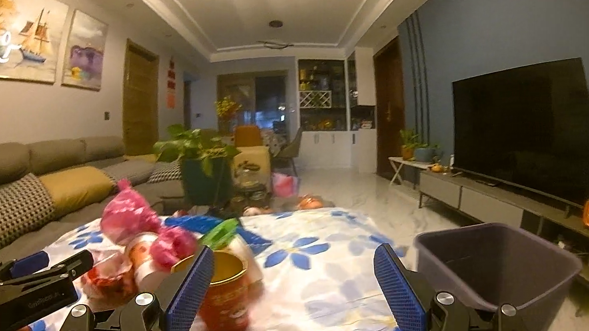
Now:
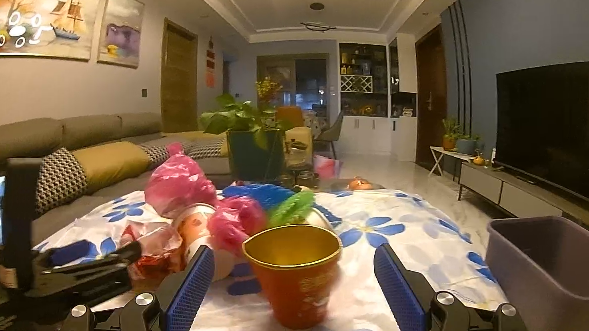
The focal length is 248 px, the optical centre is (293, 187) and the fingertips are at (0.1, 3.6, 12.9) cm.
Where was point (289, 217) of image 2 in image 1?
[215, 243]
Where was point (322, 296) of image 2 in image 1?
[237, 309]
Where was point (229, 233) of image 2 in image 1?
[164, 258]
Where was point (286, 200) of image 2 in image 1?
[213, 228]
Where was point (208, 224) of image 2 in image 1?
[150, 251]
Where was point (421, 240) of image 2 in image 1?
[342, 258]
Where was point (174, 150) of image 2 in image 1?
[123, 186]
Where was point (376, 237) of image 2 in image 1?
[300, 257]
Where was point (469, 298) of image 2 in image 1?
[379, 310]
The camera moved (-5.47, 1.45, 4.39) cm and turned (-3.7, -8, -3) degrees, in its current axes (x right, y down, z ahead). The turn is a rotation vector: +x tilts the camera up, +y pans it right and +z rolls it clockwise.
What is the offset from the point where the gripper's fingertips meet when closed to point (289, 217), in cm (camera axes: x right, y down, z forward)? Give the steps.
In image 1: (215, 243)
Lens distortion: too large to triangulate
Estimated depth ≈ 26.2 cm
Right of the camera = (x - centre x) · depth / focal length = (289 - 293) · 26.2 / 248 = -0.4 cm
Down from the camera = (y - centre y) · depth / focal length = (217 - 187) · 26.2 / 248 = 3.2 cm
From the fingertips = (right, down, depth) - fingertips = (-0.4, 3.2, 26.2) - (0.1, 3.6, 12.9) = (-0.5, -0.4, 13.3) cm
Between the fingers? no
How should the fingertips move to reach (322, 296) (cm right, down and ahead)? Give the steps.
In image 1: (237, 309)
Lens distortion: too large to triangulate
Estimated depth ≈ 19.1 cm
Right of the camera ≈ 2.4 cm
Down from the camera ≈ 9.1 cm
From the fingertips = (right, down, depth) - fingertips = (2.4, 9.1, 19.1) - (0.1, 3.6, 12.9) = (2.3, 5.5, 6.2) cm
Between the fingers? no
